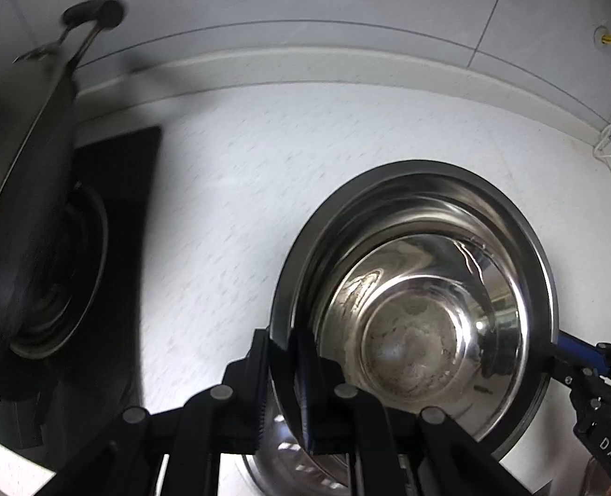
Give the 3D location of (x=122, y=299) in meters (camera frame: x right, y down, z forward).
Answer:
(-0.167, 0.046, 0.221)

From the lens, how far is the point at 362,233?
0.146 meters

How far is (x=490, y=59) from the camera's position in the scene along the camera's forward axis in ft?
0.995

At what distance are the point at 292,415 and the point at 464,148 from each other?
0.364 m

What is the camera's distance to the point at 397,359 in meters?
0.156

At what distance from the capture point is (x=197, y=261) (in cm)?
24.6

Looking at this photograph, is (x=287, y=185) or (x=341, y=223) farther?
(x=287, y=185)

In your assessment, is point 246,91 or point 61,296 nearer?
point 61,296

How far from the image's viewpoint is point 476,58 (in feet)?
1.002

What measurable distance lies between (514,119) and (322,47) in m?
0.354

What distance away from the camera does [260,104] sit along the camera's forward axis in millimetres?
327

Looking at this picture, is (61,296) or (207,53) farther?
(207,53)

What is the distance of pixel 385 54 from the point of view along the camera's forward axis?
31.4 cm

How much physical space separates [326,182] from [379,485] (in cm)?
26.6

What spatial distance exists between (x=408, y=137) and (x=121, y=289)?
35.5cm

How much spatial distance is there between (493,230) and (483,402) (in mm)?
106

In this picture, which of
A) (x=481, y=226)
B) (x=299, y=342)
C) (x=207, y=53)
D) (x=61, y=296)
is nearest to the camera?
(x=299, y=342)

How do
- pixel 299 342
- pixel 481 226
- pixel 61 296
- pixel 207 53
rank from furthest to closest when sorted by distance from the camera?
pixel 207 53 → pixel 61 296 → pixel 481 226 → pixel 299 342

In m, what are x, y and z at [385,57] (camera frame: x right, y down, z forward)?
(0.110, -0.258, 0.314)

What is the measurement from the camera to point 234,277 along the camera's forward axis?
243 millimetres

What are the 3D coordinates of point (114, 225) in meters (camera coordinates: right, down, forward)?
(-0.196, -0.025, 0.248)

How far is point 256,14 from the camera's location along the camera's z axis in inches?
10.14

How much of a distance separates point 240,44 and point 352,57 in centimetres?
14.5
